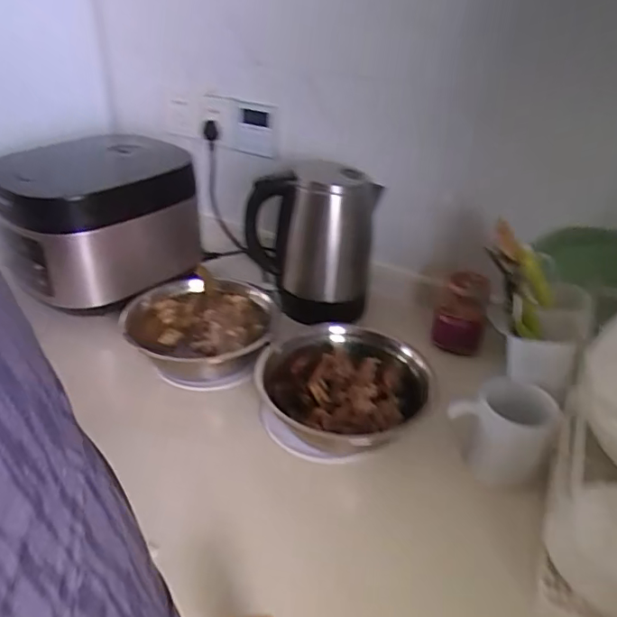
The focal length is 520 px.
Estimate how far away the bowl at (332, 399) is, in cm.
64.0
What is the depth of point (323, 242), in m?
0.756
